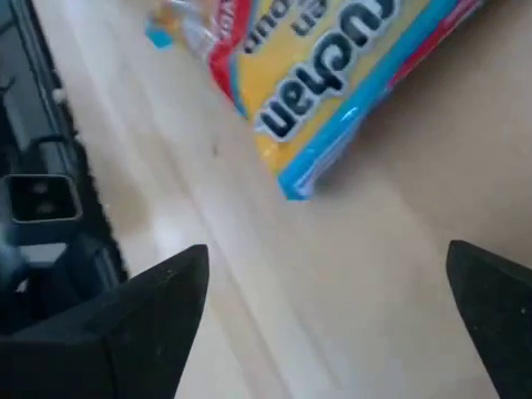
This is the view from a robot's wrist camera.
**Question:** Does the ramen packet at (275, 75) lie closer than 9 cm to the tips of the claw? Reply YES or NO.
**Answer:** YES

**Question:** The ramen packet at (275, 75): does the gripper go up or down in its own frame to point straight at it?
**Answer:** up

